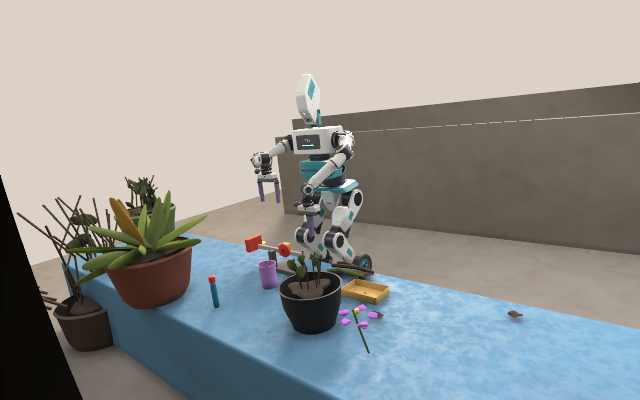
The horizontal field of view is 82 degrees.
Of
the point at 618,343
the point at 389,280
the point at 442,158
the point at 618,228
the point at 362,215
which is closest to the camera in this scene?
the point at 618,343

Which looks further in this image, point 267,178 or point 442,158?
point 442,158

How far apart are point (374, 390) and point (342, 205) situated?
1654 millimetres

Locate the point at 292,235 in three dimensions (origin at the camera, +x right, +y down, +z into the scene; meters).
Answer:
(-0.293, 0.378, 3.931)

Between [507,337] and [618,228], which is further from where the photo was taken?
[618,228]

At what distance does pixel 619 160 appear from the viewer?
2588mm

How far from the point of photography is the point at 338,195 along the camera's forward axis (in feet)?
8.64

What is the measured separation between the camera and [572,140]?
2731 mm

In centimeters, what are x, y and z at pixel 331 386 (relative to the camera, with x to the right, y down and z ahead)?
(3.4, 55.2, 109.3)

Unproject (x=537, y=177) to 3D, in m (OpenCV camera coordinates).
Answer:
(1.725, -0.178, 2.930)

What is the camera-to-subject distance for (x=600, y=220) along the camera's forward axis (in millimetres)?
2739

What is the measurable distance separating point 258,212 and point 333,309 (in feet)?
12.68

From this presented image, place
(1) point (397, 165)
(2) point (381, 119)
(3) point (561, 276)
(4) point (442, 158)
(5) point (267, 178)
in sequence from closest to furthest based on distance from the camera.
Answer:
1. (5) point (267, 178)
2. (3) point (561, 276)
3. (4) point (442, 158)
4. (1) point (397, 165)
5. (2) point (381, 119)

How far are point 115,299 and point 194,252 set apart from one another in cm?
54.4

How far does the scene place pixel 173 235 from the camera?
182.6 centimetres

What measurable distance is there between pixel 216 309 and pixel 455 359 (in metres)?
1.00

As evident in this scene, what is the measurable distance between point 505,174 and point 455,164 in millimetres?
420

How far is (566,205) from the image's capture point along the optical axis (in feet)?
9.36

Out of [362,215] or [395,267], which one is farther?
[362,215]

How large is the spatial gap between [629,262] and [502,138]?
1.23 metres

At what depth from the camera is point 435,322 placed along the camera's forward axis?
135.8cm

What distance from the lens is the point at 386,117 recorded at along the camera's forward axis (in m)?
4.84

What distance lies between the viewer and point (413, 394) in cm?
102.9
